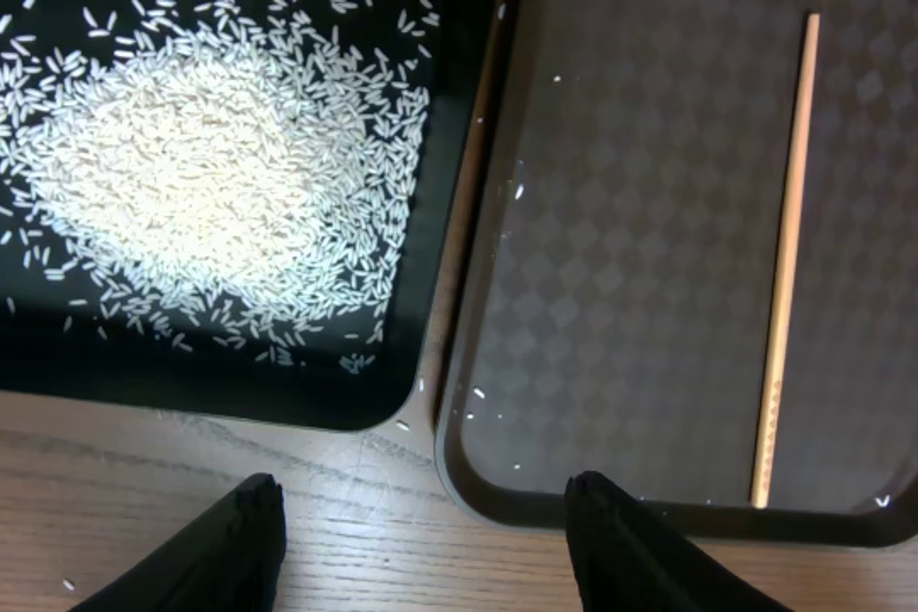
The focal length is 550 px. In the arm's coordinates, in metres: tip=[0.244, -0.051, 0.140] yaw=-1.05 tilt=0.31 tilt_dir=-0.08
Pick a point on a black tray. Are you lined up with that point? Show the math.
Black tray: at (11, 354)
Where the gripper would land: (357, 316)
Error right in the picture ~ -0.134 m
Error up in the picture ~ -0.009 m
Picture right, in the arm's axes = (cos(yaw), sin(yaw)) = (cos(-1.05), sin(-1.05)) = (0.498, -0.867)
Picture up, in the arm's axes = (-sin(yaw), cos(yaw)) = (0.867, 0.498)
Move = error right * picture right + error up * picture up = -0.134 * (0.498, -0.867) + (-0.009) * (0.867, 0.498) = (-0.075, 0.112) m
Goal = tip + move = (0.244, -0.051) + (-0.075, 0.112) = (0.169, 0.061) m
Length of the move = sqrt((-0.075)**2 + 0.112**2) = 0.135 m
Lined up (within 0.02 m)? 0.135 >= 0.02, so no
